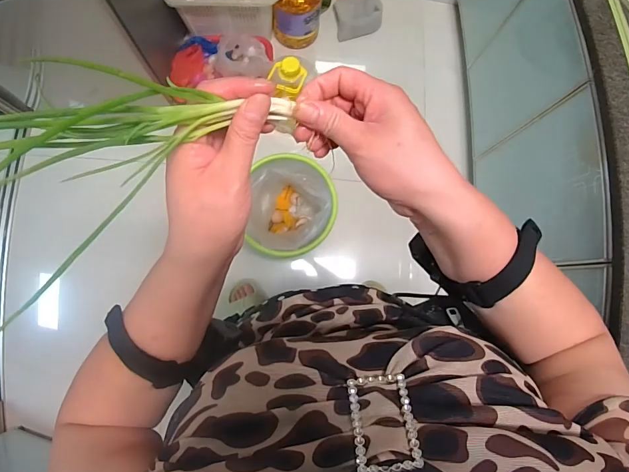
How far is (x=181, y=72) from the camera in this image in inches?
45.69

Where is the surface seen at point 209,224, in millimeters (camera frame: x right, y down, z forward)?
(-64, -7, 246)

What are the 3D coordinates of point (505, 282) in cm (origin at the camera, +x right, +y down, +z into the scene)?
(14.0, 3.5, 27.5)

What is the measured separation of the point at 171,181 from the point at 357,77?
0.466 feet

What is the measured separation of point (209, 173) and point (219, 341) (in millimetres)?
155

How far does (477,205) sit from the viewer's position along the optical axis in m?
0.256

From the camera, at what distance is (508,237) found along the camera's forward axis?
0.881ft

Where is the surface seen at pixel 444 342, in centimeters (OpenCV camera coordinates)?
(8.1, 6.7, 24.1)

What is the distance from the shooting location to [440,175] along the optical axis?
251 mm

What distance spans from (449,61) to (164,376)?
1396mm

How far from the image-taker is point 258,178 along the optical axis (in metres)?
1.039

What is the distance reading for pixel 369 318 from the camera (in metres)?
0.384

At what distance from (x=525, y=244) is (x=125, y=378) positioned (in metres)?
0.315

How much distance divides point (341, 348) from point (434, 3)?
1.468 m

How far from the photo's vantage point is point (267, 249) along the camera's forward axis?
1006 millimetres

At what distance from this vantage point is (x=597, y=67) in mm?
567

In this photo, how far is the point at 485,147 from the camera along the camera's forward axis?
1104mm
